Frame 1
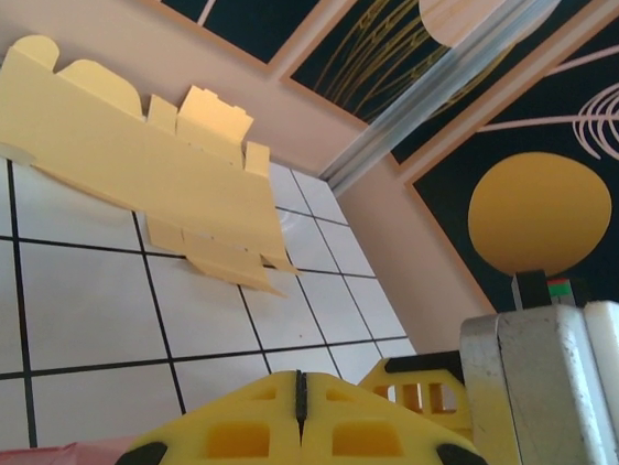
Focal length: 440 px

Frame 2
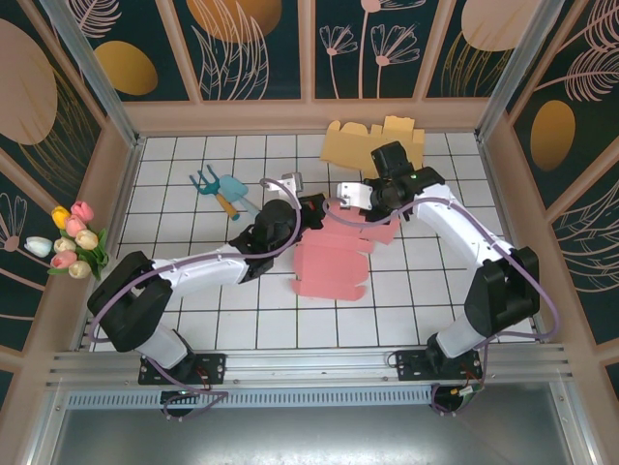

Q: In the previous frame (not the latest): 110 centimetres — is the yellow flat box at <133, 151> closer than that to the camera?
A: Yes.
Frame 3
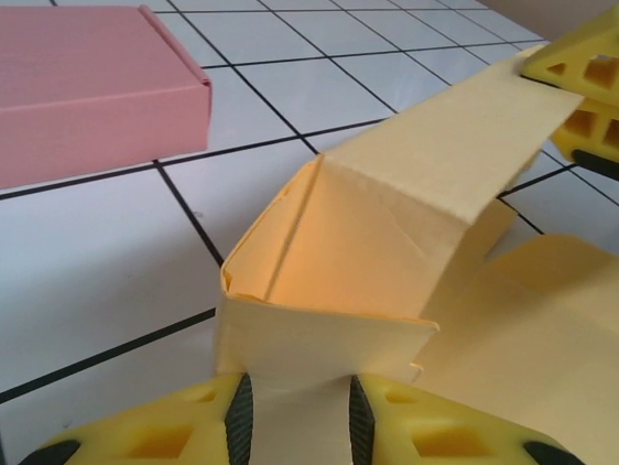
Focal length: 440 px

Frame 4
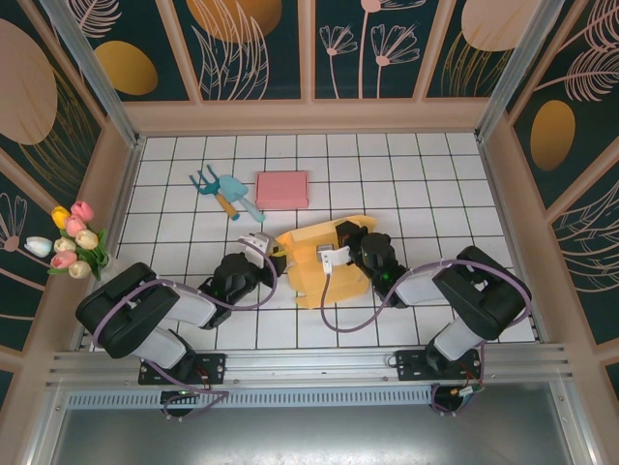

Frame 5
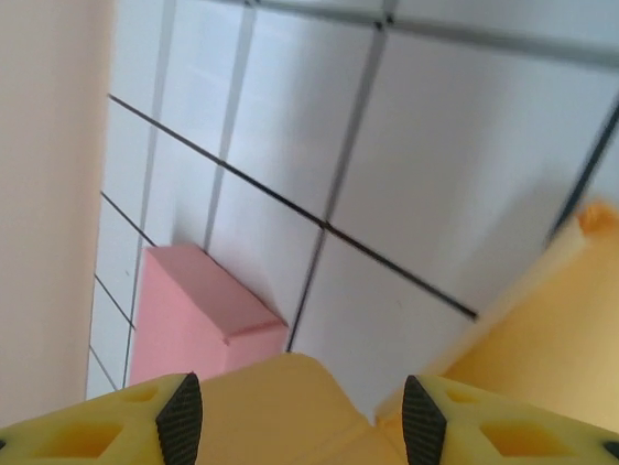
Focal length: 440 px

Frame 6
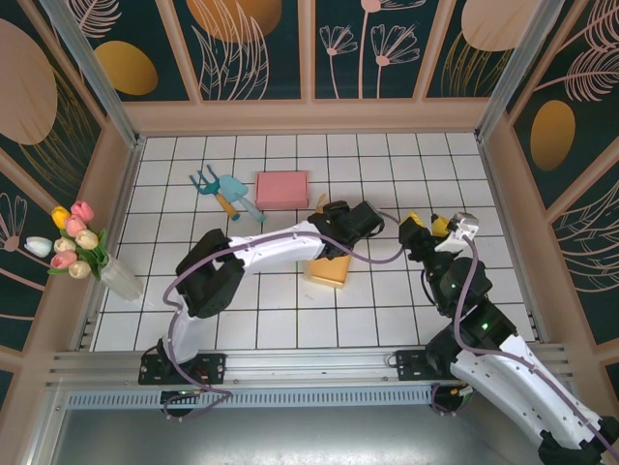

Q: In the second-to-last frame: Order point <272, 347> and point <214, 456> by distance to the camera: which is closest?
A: Point <214, 456>.
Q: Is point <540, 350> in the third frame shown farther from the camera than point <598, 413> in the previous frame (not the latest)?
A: Yes.
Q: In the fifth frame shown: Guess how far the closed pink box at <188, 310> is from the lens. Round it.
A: 26 centimetres.
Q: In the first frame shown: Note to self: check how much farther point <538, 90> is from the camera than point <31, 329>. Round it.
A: 36 centimetres.
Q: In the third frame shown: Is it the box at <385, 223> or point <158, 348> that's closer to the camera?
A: The box at <385, 223>.
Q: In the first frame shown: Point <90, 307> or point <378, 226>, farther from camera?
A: Point <378, 226>.
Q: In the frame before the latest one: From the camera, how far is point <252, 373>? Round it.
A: 15 centimetres.
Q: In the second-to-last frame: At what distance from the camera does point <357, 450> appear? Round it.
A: 15 centimetres.
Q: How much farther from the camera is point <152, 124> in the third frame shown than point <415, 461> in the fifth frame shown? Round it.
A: 14 centimetres.
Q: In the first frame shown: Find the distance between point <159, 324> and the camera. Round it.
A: 34 centimetres.
